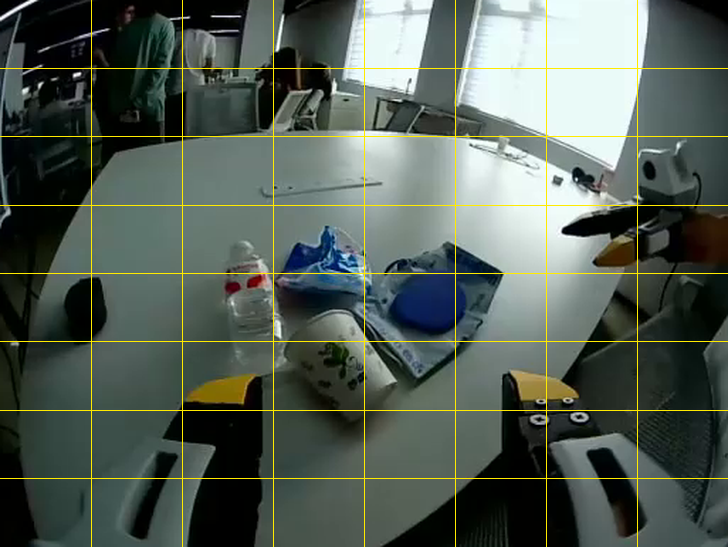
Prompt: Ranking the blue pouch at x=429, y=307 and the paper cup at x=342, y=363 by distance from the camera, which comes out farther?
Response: The blue pouch

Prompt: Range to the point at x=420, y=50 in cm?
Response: 278 cm

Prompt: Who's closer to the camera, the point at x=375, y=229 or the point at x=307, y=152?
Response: The point at x=375, y=229

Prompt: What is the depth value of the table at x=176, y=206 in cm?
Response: 49 cm

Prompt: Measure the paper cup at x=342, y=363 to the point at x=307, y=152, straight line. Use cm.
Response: 79 cm

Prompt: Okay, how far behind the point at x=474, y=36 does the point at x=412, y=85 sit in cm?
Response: 87 cm

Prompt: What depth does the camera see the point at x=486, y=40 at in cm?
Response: 209 cm

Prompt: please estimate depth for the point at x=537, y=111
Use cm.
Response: 202 cm

